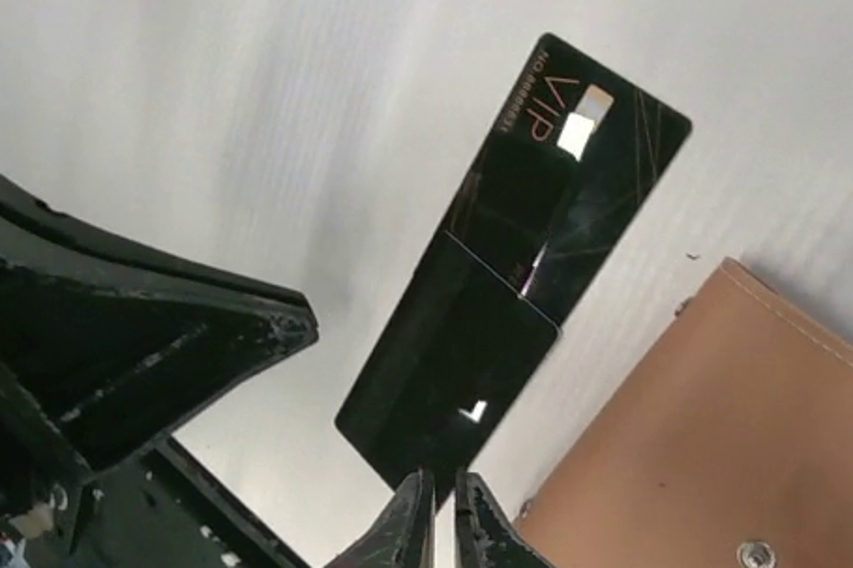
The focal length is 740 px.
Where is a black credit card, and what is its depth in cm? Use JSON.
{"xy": [578, 149], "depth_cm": 20.4}
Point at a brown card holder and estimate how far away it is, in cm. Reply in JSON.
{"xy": [760, 471], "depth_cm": 17.1}
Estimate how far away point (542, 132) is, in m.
0.21
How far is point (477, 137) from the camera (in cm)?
22.2
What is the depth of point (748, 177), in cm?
18.0
